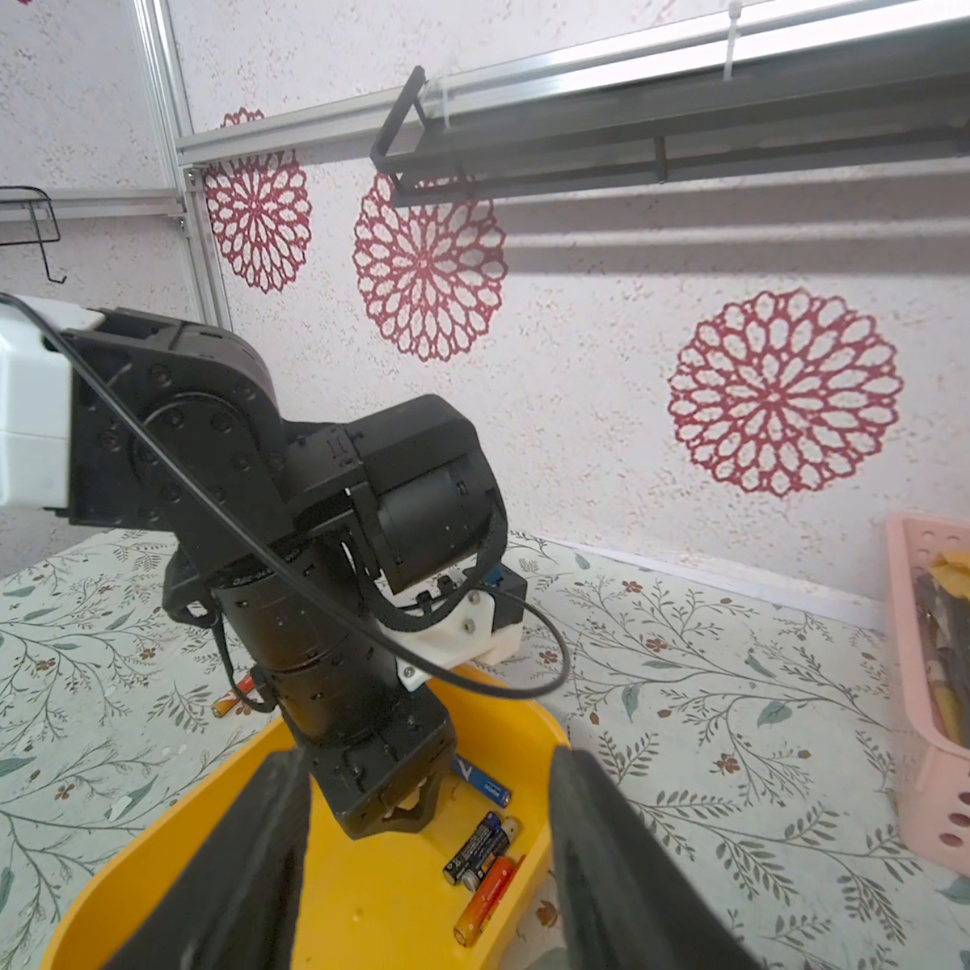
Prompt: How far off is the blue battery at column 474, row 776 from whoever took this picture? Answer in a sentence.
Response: The scene depth at the blue battery at column 474, row 776 is 13.8 inches.

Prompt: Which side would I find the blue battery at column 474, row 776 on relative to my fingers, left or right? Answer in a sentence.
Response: Relative to the gripper, the blue battery at column 474, row 776 is on the right.

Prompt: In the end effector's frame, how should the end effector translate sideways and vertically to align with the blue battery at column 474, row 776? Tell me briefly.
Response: You'd move 1.1 inches right and 9.1 inches down.

